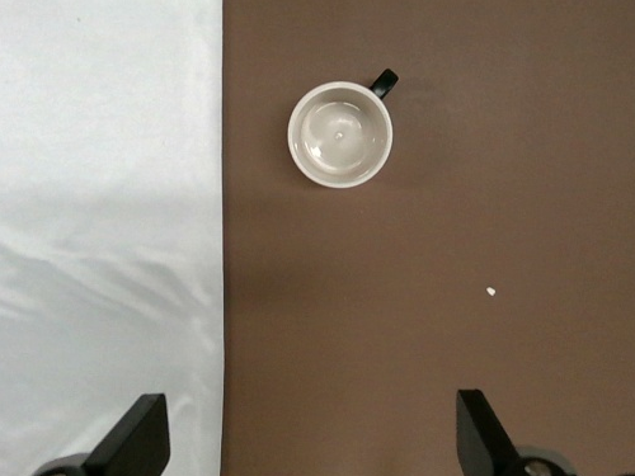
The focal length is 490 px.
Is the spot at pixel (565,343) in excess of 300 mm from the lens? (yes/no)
yes
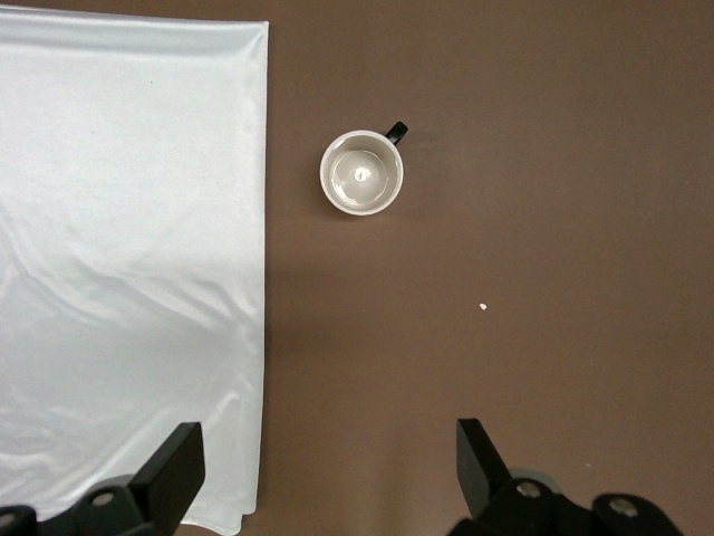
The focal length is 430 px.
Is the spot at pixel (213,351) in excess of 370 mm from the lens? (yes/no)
yes
